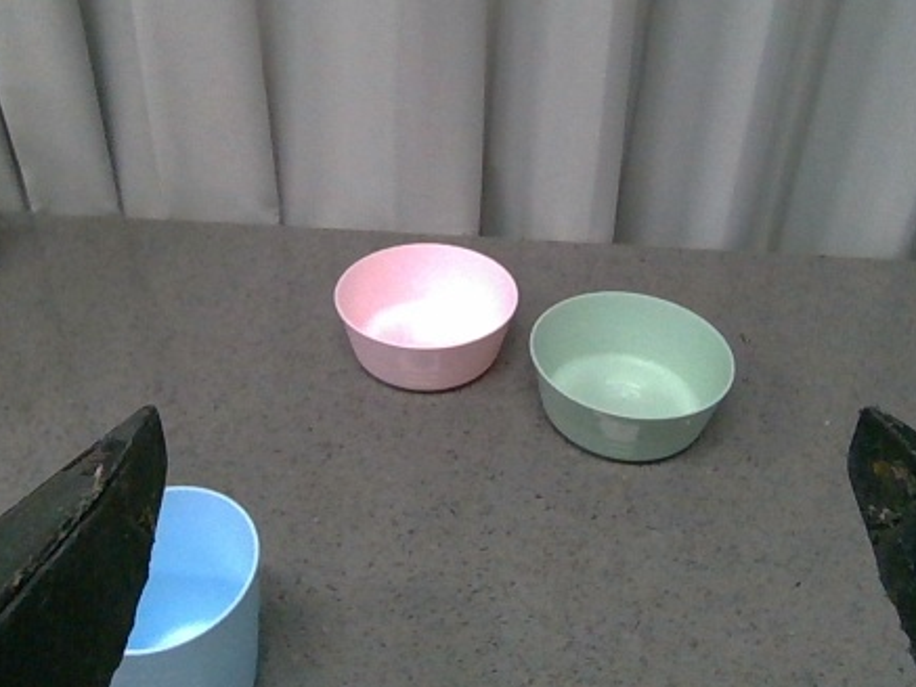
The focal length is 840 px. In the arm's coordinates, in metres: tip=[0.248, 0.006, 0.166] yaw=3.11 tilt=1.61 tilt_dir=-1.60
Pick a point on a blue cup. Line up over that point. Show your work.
Blue cup: at (185, 673)
Spot straight below the gripper: below the image
Offset right in the image: about -0.102 m
Offset up in the image: about 0.115 m
Image right, in the arm's axes = (cos(yaw), sin(yaw)) = (cos(3.11), sin(3.11)) = (-1.000, 0.032)
Image up, in the arm's axes = (-sin(yaw), cos(yaw)) = (-0.032, -1.000)
Move = offset right * image right + offset up * image up = -0.102 * (-1.000, 0.032) + 0.115 * (-0.032, -1.000) = (0.098, -0.118) m
New position = tip + move = (0.248, 0.006) + (0.098, -0.118) = (0.346, -0.112) m
Length of the move = sqrt(0.098^2 + (-0.118)^2) = 0.153 m
Lined up before moving (within 0.02 m)? 0.153 >= 0.02, so no
